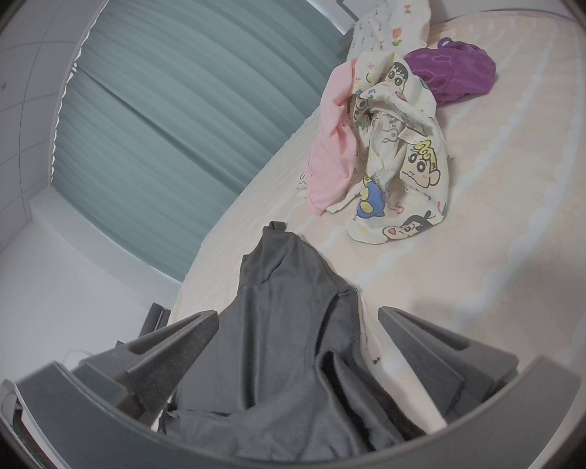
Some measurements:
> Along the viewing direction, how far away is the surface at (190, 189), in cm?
About 151.1 cm
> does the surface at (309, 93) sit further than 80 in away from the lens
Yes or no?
No
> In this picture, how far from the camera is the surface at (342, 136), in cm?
About 19.3 cm
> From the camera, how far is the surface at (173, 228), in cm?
About 175.5 cm
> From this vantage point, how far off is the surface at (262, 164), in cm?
About 146.4 cm
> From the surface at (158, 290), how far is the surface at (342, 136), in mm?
About 2711 mm
